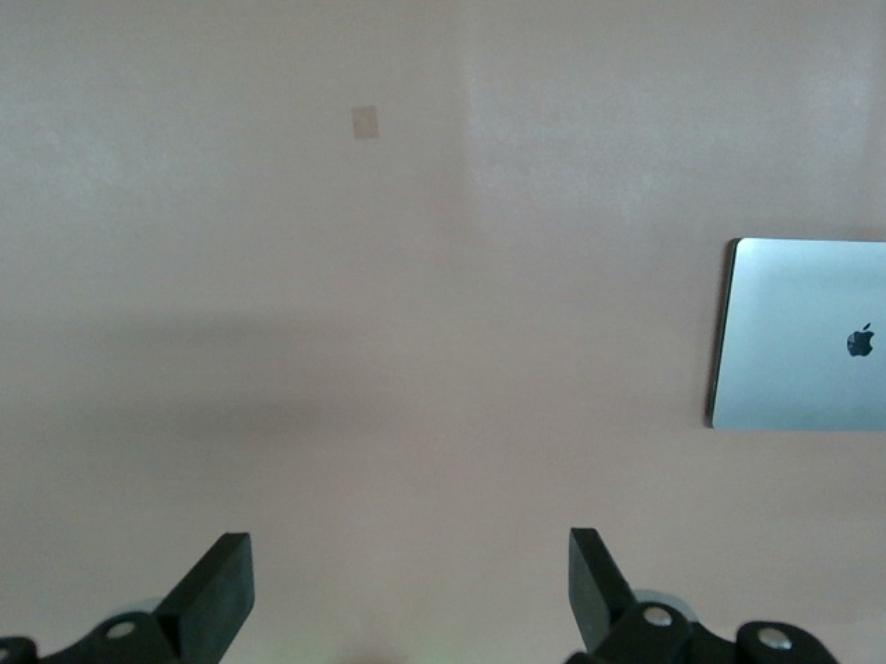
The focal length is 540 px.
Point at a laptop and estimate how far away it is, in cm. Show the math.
Position in the image: (800, 353)
Opposite edges: (796, 240), (796, 429)
Size in the image = 429 - 240 = 189 px
Physical size ~ 21.1 cm
Depth = focal length * physical size / size in the image = 540 * 21.1 / 189 = 60.3 cm
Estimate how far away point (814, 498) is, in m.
0.62
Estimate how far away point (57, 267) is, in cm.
52.5
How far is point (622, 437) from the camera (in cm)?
59.4
